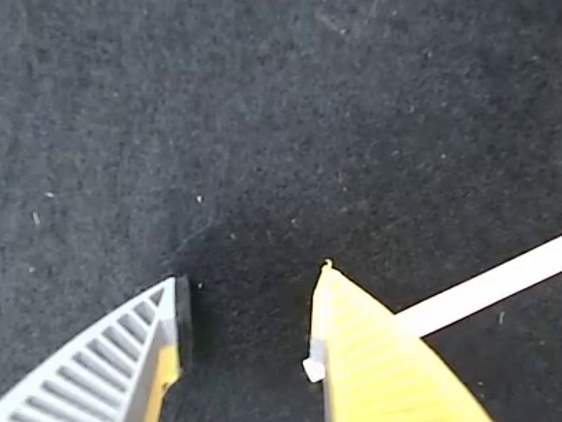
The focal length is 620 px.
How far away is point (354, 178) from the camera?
0.120 metres

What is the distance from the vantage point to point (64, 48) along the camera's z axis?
0.109 m

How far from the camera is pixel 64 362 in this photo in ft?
0.316

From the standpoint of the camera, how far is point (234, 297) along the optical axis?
0.402ft

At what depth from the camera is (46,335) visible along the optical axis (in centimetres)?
12.0

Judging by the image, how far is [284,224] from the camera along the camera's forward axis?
0.395 feet

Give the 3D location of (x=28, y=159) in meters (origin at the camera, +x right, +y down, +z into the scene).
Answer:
(-0.047, -0.010, 0.113)

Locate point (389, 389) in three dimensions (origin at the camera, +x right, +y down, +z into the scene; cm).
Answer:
(1.5, 2.5, 9.2)

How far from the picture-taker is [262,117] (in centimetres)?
11.6

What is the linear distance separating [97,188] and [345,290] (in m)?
0.050

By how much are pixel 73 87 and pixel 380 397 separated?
0.074 metres

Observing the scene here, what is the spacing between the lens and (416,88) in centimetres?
11.8

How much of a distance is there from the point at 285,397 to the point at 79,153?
0.208 feet

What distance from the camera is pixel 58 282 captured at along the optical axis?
118 mm

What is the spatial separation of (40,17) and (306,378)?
3.36 inches

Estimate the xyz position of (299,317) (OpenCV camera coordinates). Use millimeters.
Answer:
(4, 21, 125)

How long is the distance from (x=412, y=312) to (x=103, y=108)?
71 millimetres

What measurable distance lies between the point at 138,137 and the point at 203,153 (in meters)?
0.012
